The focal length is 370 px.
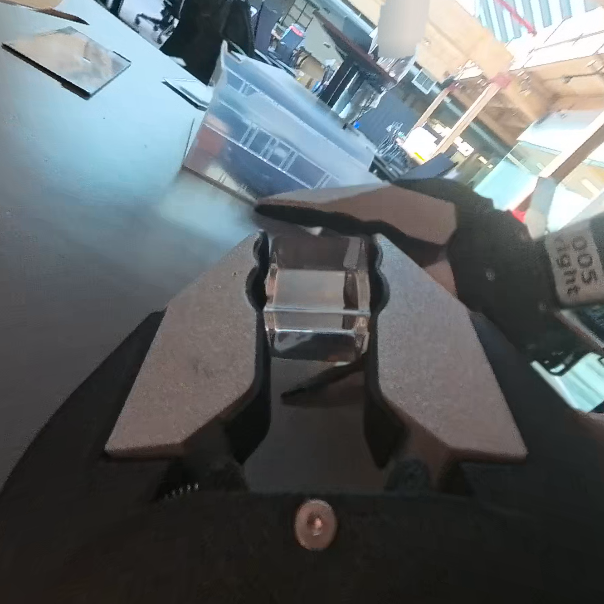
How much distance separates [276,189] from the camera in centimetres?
39.6

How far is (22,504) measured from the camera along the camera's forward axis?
61 mm

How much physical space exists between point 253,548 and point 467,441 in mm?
39

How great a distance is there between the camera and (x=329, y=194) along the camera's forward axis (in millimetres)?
152

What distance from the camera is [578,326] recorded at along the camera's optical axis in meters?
1.87

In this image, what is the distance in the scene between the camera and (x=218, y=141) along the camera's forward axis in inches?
13.78

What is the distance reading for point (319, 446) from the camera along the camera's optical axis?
0.22m

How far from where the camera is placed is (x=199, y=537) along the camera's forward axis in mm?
53

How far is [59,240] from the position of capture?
209 millimetres

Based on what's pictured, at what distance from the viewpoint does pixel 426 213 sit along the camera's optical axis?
0.556 feet

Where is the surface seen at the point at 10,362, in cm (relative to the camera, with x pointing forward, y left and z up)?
(15.3, 11.4, -2.2)

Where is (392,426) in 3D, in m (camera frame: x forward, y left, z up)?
(0.071, -0.018, -0.023)

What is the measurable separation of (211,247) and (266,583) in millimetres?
268

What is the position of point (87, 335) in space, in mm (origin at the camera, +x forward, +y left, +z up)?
(179, 100, -14)

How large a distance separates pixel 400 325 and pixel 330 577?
0.05 m

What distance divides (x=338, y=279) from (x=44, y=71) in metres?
0.38
